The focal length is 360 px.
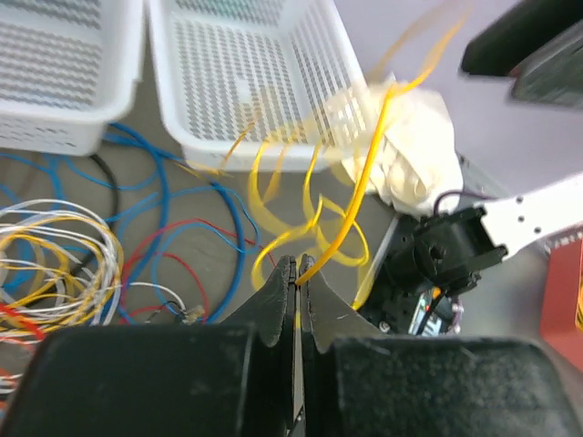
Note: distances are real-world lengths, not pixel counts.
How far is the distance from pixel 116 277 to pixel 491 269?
551 millimetres

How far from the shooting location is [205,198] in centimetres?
43.1

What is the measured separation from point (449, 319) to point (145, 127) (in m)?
0.48

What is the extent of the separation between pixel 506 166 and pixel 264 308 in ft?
2.28

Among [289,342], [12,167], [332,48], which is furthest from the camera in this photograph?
[332,48]

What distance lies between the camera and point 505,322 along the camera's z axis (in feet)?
1.78

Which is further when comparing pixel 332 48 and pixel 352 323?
pixel 332 48

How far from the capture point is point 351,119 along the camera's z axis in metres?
0.49

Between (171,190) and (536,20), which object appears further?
(171,190)

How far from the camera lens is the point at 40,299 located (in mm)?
315

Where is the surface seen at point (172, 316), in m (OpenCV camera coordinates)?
(-0.125, 0.099, 0.360)

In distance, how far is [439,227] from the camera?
1.248ft

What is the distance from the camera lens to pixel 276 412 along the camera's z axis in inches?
2.39

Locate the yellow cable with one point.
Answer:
(364, 177)

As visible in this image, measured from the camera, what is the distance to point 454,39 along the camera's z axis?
545mm

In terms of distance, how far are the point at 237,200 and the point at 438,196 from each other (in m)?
0.27

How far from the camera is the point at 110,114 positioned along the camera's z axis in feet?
0.98

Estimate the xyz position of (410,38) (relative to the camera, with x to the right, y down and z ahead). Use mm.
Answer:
(186, -294, 575)
